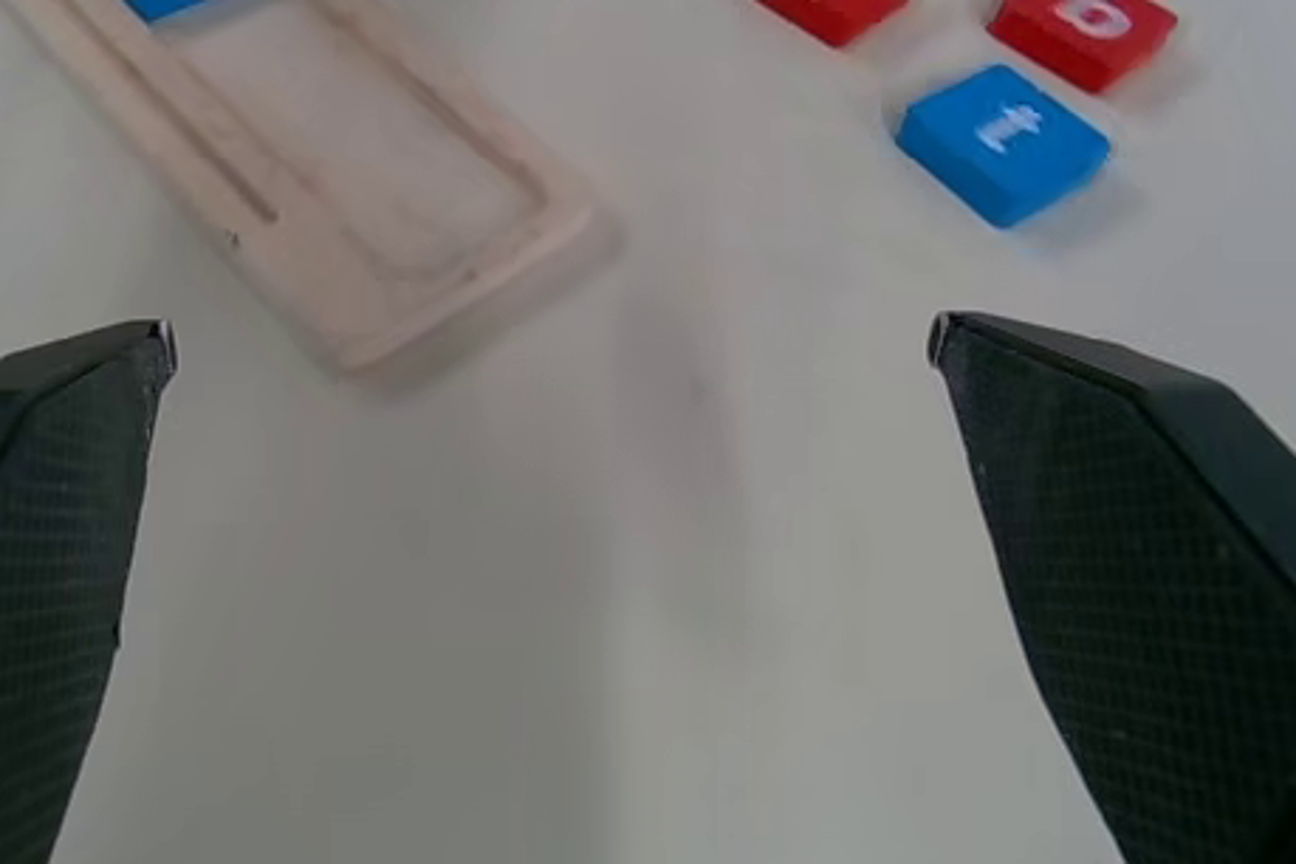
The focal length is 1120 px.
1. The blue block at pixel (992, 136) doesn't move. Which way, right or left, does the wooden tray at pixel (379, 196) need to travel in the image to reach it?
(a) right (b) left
a
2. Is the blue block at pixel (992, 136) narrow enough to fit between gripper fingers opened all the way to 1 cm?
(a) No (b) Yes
a
